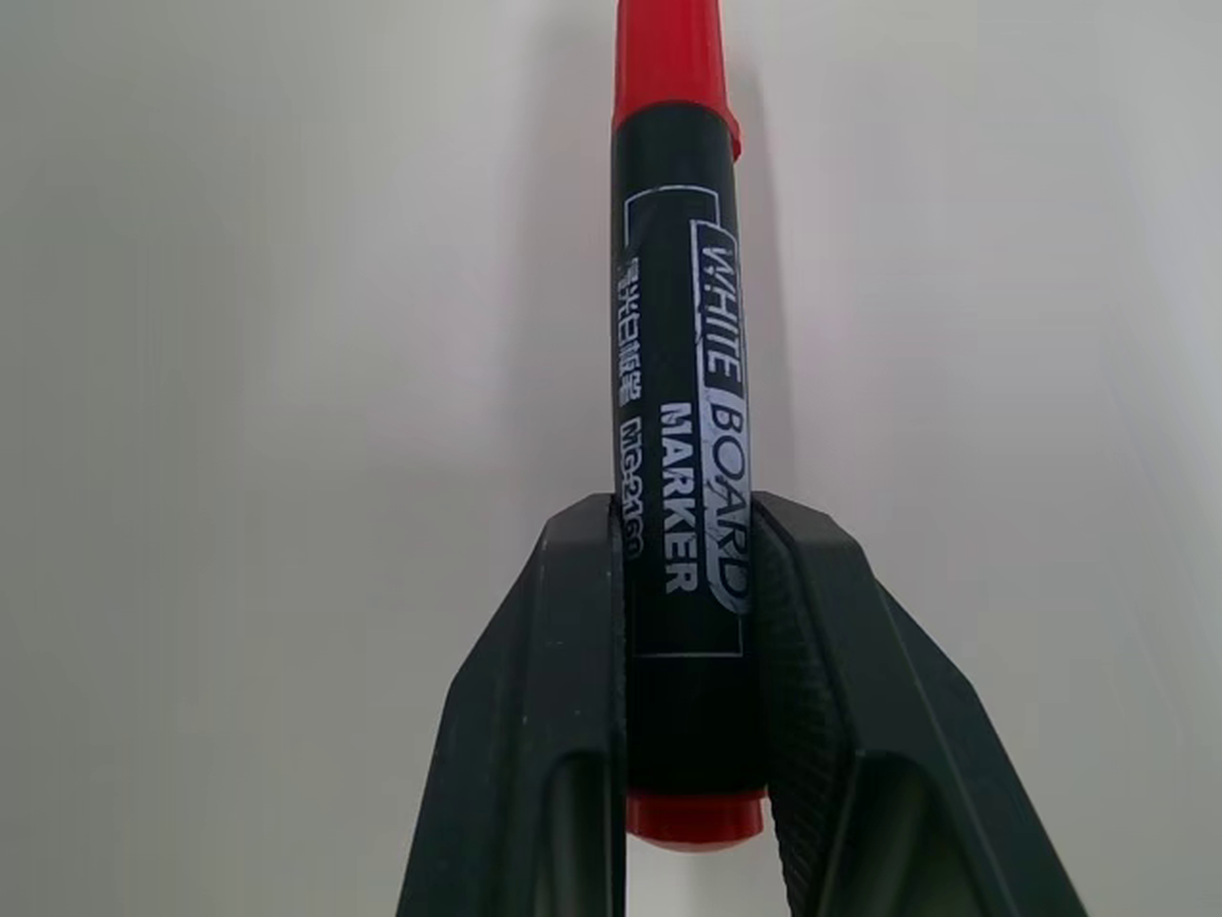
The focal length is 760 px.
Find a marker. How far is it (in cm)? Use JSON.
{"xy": [676, 291], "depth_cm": 9.0}
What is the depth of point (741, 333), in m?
0.093
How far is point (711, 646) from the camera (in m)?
0.080
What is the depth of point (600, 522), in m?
0.081
